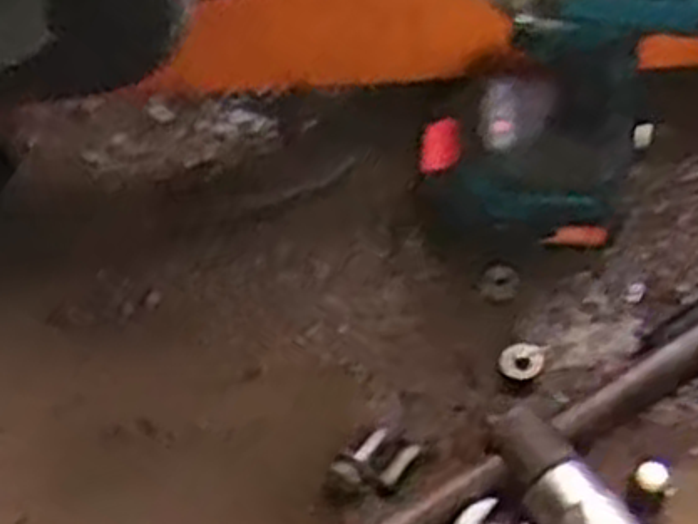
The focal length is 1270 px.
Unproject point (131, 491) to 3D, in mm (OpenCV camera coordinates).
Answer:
(-111, 119, 669)

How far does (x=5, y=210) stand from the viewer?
718 millimetres

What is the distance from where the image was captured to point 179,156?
0.755 meters

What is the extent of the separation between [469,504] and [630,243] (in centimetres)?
17.8

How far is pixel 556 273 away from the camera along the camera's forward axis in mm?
693

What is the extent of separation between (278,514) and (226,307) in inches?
4.73

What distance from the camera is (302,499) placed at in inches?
25.93

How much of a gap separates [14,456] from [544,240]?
0.983ft

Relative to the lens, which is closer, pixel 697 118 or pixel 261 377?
pixel 261 377

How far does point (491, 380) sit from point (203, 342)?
6.16 inches

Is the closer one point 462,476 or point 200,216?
point 462,476

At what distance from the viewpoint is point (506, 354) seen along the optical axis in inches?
26.28

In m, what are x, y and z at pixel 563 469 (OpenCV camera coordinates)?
(0.106, 0.103, 0.619)

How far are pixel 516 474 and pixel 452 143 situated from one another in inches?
7.13

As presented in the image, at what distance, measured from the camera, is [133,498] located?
2.189 ft

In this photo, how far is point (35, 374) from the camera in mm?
695

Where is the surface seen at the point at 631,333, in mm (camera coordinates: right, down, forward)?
(154, 39, 681)

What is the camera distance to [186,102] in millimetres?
759

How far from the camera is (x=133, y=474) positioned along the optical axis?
0.673m

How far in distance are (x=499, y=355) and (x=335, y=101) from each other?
175 millimetres
